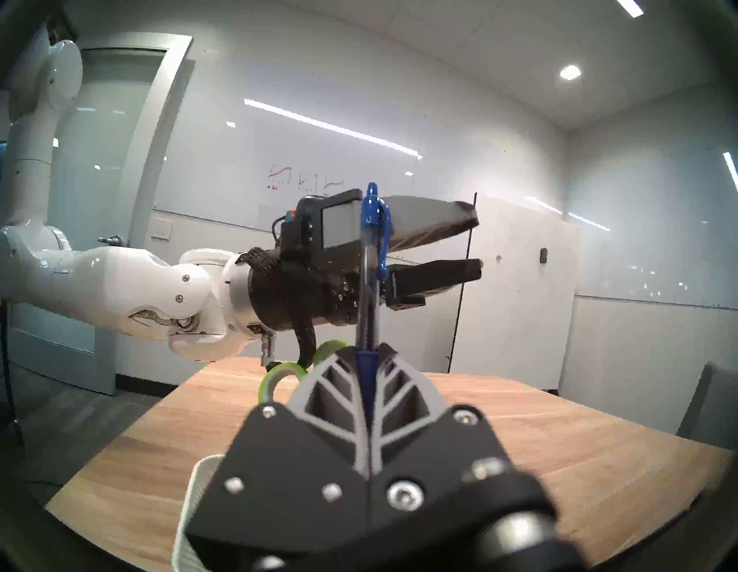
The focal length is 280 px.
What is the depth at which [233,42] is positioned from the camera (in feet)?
5.71

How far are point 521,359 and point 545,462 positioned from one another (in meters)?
2.09

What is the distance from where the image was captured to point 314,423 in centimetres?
7.6

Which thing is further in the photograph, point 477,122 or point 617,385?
point 477,122

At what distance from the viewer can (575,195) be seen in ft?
8.53

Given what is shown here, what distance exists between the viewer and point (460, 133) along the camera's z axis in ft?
7.51

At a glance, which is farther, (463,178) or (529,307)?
(463,178)

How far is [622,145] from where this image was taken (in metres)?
2.10

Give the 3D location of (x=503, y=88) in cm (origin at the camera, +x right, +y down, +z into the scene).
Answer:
(130.8, -178.9, 237.1)

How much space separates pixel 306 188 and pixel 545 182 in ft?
7.64

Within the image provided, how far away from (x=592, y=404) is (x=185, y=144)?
3698 millimetres

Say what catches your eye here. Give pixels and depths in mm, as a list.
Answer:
- pen [370,255]: 143 mm

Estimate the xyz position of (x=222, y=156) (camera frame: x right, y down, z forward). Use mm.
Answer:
(-946, -811, 1769)

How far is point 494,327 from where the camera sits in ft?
6.88

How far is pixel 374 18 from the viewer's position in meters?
1.89

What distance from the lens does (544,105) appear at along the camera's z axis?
2.42 meters

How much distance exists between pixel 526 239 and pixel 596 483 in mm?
2148

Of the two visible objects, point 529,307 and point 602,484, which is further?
point 529,307
